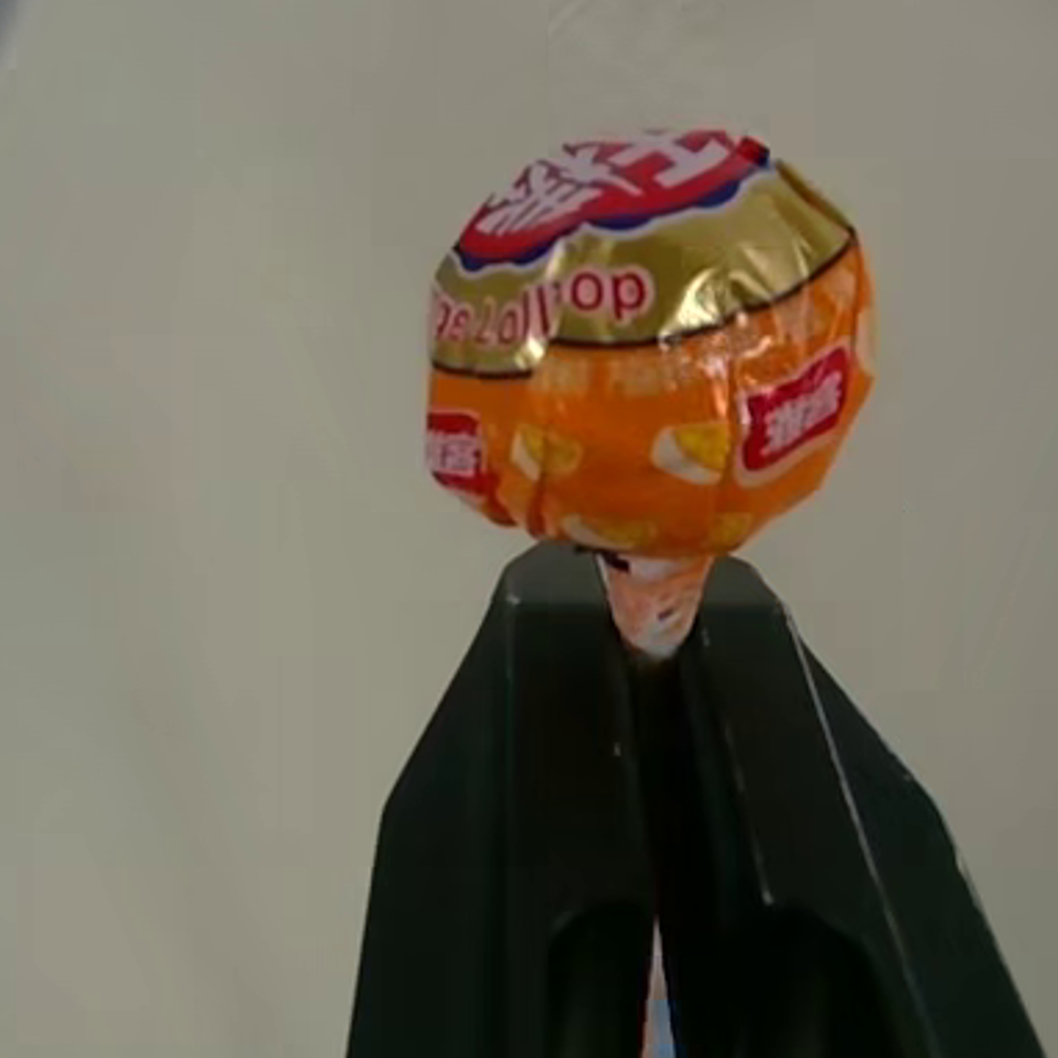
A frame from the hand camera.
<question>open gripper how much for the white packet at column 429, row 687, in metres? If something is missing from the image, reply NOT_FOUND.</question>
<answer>NOT_FOUND</answer>
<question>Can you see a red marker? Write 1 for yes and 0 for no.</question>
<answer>0</answer>
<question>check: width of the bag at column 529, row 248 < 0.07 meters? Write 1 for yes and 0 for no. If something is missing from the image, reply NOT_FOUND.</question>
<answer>NOT_FOUND</answer>
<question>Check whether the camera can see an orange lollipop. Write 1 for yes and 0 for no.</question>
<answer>1</answer>
